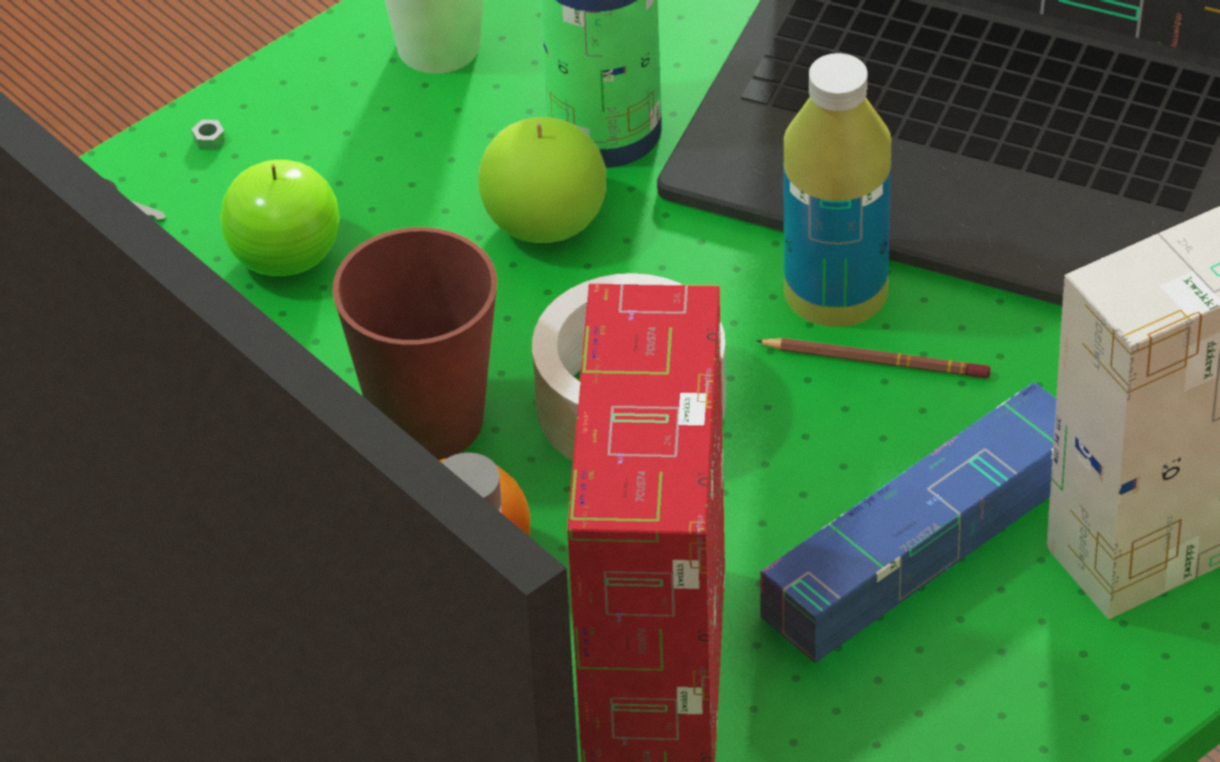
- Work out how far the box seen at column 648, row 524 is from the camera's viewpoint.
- It's 1.93 m away.
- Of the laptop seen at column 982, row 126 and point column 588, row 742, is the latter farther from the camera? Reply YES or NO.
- NO.
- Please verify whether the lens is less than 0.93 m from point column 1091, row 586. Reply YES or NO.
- NO.
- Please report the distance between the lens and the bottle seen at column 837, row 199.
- 2.24 m, roughly.
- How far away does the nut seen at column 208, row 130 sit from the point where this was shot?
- The depth is 2.43 m.
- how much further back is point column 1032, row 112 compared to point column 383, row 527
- Point column 1032, row 112 is 0.74 m farther back.
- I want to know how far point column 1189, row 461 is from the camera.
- About 2.10 m from the camera.
